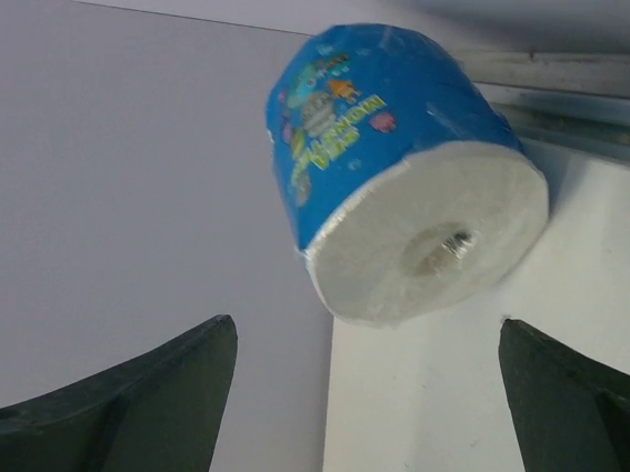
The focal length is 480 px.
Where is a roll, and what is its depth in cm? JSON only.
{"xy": [411, 183], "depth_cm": 17.7}
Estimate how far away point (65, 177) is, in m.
0.366
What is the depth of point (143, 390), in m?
0.088
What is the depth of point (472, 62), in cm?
32.8
